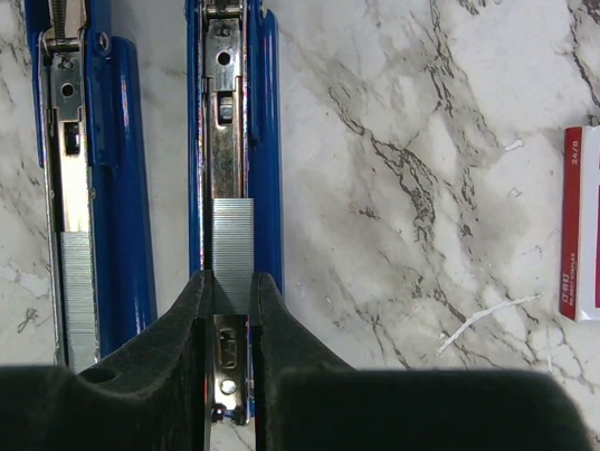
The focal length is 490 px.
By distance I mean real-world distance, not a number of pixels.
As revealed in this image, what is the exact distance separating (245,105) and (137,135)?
49mm

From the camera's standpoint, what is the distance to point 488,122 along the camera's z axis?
7.08 inches

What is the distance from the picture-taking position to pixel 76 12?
15.0cm

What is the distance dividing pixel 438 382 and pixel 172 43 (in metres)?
0.171

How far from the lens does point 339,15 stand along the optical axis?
175 millimetres

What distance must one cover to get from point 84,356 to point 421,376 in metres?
0.156

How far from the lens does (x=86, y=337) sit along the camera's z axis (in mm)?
161

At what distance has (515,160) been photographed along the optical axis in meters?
0.182

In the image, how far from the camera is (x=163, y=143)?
0.592 ft

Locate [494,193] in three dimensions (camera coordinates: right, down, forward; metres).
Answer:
(0.070, -0.012, 0.183)

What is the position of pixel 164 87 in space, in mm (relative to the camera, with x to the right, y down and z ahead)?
(-51, -52, 178)

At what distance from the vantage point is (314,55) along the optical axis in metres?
0.177

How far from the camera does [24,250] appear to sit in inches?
7.33

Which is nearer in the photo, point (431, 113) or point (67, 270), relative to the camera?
point (67, 270)

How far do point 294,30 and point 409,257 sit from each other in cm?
9.4

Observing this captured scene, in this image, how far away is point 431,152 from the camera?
0.181m

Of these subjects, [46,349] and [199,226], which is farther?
[46,349]

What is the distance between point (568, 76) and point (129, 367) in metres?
0.176

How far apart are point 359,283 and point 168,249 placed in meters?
0.075

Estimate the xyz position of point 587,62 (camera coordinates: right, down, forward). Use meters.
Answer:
(0.100, -0.057, 0.177)

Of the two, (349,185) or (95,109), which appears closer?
(95,109)
